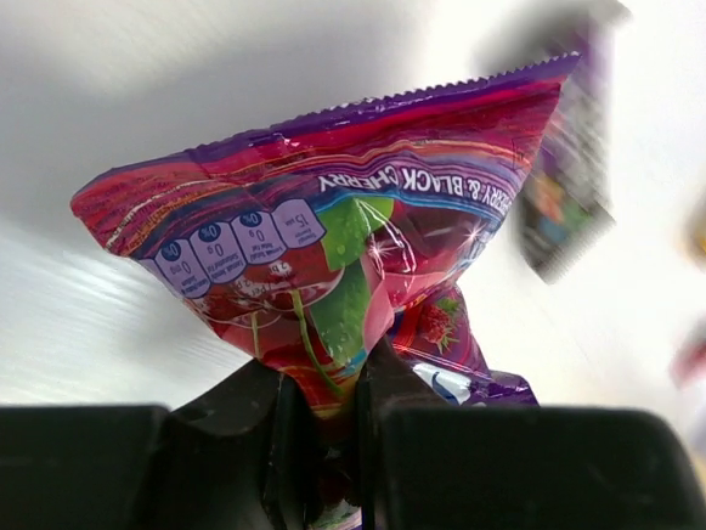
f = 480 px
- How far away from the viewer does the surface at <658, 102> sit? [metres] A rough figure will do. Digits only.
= 0.27
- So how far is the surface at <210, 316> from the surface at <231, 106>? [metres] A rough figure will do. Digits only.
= 0.08
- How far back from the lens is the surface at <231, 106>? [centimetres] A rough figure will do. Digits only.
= 15
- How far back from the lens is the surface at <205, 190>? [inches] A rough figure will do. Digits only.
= 4
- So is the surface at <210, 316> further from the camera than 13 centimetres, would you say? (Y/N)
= N
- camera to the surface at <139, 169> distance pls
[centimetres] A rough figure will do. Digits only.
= 11
